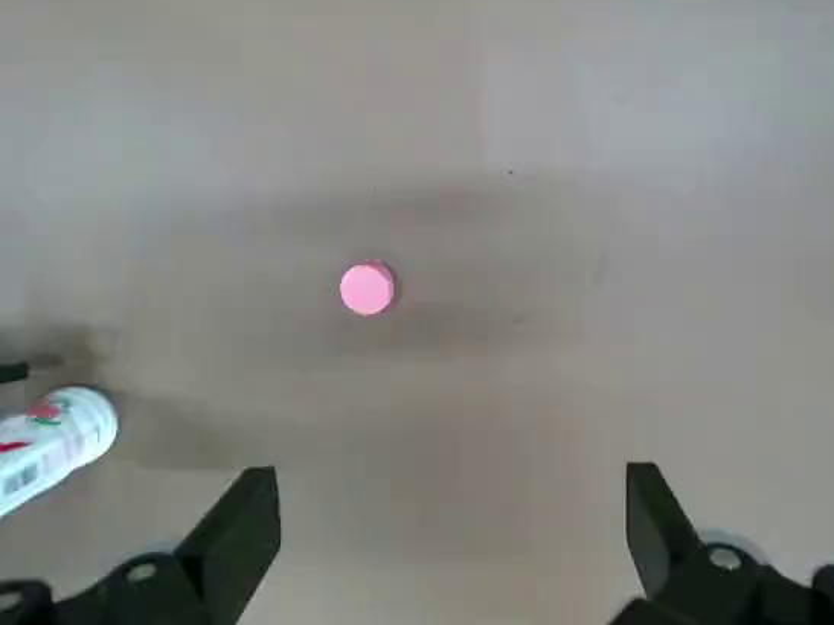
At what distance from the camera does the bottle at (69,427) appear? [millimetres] 458 mm
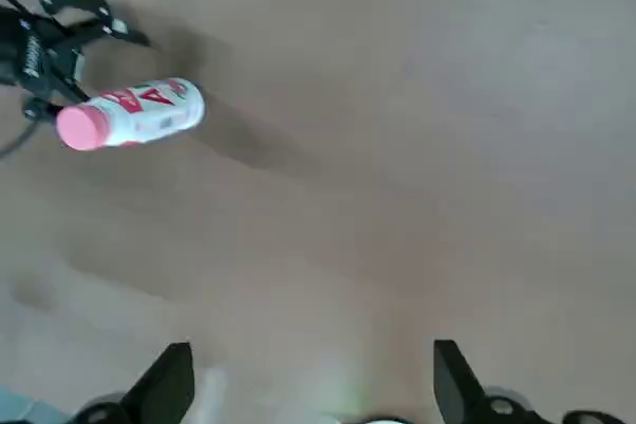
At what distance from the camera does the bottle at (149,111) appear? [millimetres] 428 mm
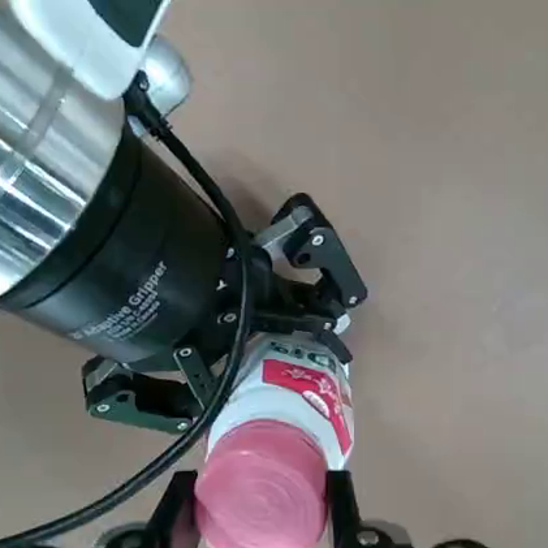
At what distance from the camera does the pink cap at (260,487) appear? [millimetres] 139 mm
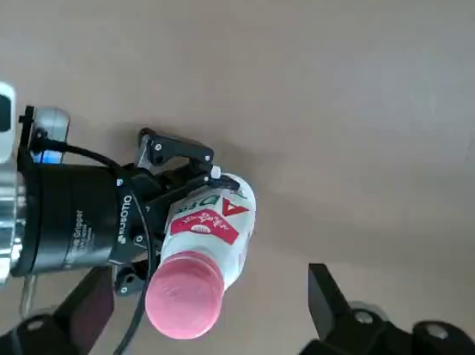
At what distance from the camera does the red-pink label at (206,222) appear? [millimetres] 233 mm
